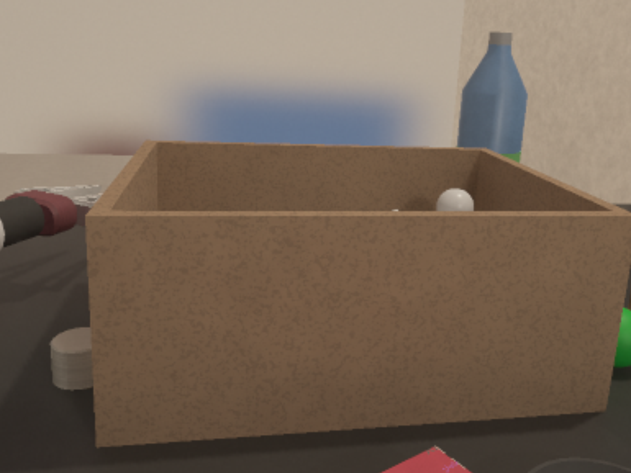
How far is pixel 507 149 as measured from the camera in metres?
0.801

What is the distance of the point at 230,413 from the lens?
468mm

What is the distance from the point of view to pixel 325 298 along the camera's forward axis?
45.0 cm

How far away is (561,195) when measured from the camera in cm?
55.1

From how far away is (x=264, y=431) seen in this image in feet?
1.563

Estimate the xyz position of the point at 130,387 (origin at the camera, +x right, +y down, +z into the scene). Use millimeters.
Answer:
(-128, 104, 451)

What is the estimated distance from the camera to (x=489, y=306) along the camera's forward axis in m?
0.470

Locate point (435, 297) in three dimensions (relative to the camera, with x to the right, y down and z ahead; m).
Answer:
(0.089, 0.045, 0.461)

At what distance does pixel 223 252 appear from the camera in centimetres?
42.9

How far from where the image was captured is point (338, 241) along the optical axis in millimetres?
437

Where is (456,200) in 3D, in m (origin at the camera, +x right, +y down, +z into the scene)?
(0.148, -0.038, 0.641)

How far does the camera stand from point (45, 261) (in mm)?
805
